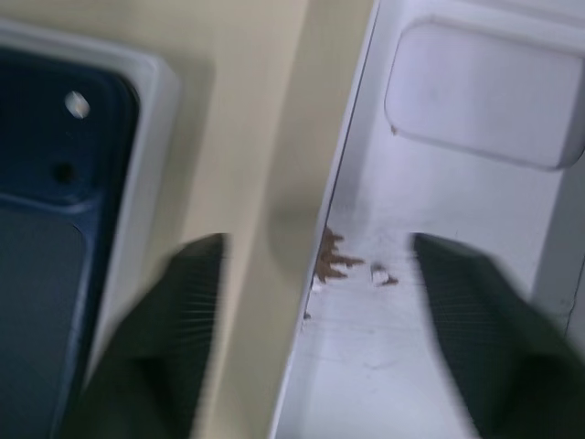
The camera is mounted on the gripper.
Question: Give the depth of the spot at pixel (562, 255) relative to the camera. Use m.
Answer: 0.122 m

Question: Using depth, how far is the spot at pixel (204, 214) from the spot at pixel (440, 18)? Use m.
Answer: 0.105 m

Question: Work out how far the spot at pixel (440, 18) is from the camera's viewpoint. Use m.
Answer: 0.121 m

Question: Depth to the spot at pixel (282, 21), please. Use m.
Answer: 0.126 m

Question: Give me the depth of the spot at pixel (316, 416). Use m.
Answer: 0.129 m

